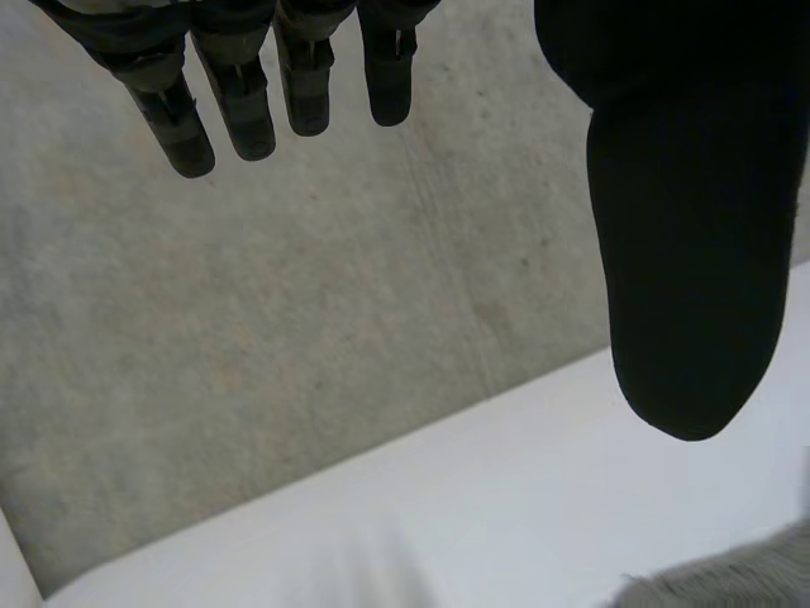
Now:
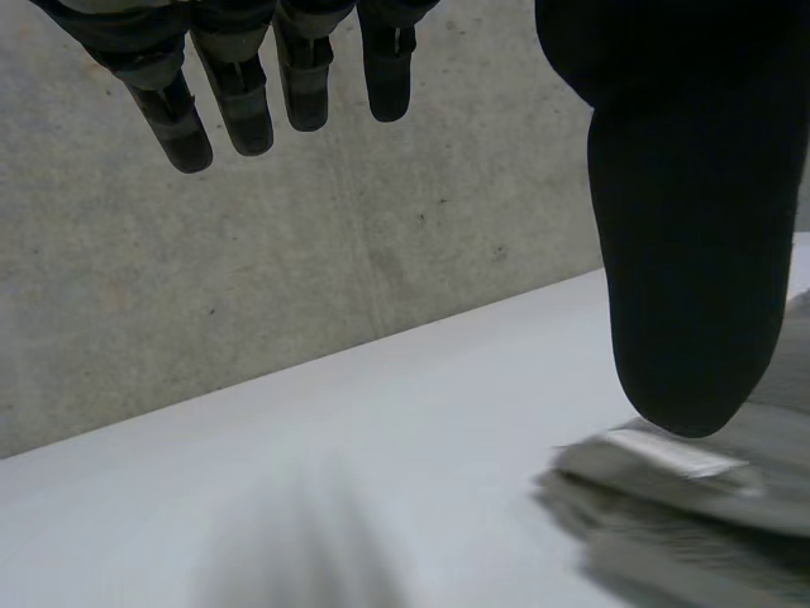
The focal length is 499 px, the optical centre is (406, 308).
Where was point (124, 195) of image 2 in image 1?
[227, 277]
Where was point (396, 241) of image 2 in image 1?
[500, 291]
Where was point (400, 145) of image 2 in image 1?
[495, 190]
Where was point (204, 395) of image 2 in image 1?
[317, 474]
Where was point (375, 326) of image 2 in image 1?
[486, 384]
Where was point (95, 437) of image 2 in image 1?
[215, 526]
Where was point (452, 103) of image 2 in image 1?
[545, 139]
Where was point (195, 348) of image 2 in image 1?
[305, 425]
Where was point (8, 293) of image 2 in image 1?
[128, 385]
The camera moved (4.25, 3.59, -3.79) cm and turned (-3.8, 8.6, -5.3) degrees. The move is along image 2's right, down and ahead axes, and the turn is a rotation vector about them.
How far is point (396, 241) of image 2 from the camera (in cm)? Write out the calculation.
Match in image 1: (500, 291)
Lens distortion: small
Corrected for the turn = (500, 291) rotated by (3.8, -8.6, 5.3) degrees = (427, 264)
Disparity in x = 427 - 396 = 31 px
Pixels from centre = 427 - 406 = 21 px
Depth = (focal length * move right - pixels from centre * move ahead) / disparity = (499 * 4.25 - 21 * (-3.79)) / 31 = (2120.75 - (-79.59)) / 31 = 2200.34 / 31 = 71.0 cm
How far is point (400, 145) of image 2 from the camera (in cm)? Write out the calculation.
Match in image 1: (495, 190)
Lens distortion: small
Corrected for the turn = (495, 190) rotated by (3.8, -8.6, 5.3) degrees = (432, 162)
Disparity in x = 432 - 400 = 32 px
Pixels from centre = 432 - 406 = 26 px
Depth = (focal length * move right - pixels from centre * move ahead) / disparity = (499 * 4.25 - 26 * (-3.79)) / 32 = (2120.75 - (-98.54)) / 32 = 2219.29 / 32 = 69.4 cm
